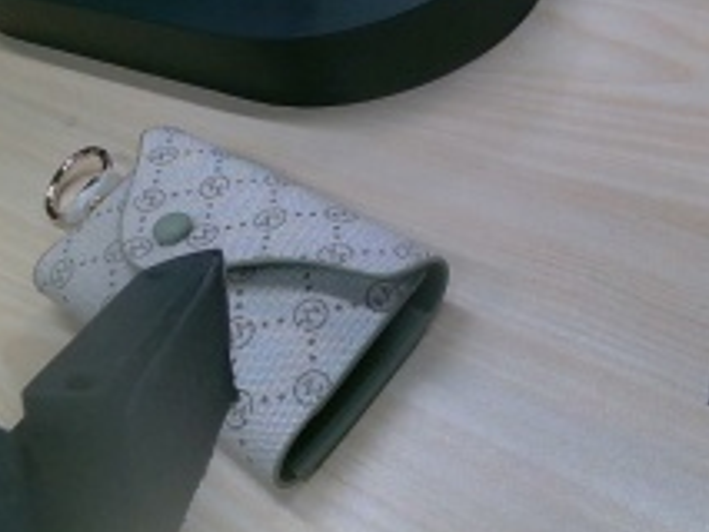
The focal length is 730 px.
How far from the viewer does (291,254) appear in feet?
0.574

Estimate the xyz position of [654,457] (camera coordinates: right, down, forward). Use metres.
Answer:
(0.065, 0.041, 0.152)

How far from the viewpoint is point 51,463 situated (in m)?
0.069

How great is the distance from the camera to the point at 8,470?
0.063m

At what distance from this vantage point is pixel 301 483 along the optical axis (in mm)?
171

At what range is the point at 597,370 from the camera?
0.167m

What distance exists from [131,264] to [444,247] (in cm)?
8.3

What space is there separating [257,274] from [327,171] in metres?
0.062

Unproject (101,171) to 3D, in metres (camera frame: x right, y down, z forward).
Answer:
(-0.087, -0.033, 0.258)

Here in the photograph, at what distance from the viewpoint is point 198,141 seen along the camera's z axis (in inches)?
8.64

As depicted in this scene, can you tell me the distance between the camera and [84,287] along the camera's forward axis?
19.8 cm

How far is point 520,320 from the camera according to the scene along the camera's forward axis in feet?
0.591

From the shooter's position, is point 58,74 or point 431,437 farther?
point 58,74

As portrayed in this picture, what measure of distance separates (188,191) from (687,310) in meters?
0.133

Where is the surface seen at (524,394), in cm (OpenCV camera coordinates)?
(4.0, 3.0, 16.9)

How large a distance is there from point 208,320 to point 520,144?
146mm

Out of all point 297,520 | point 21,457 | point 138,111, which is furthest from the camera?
point 138,111

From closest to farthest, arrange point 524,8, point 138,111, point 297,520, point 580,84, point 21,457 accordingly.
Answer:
point 21,457
point 297,520
point 580,84
point 524,8
point 138,111

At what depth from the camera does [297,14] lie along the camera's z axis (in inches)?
11.11

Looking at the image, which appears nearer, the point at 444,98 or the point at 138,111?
the point at 444,98

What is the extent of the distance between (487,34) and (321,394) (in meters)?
0.141

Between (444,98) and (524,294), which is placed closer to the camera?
(524,294)

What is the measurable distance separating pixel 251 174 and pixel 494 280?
0.239 feet
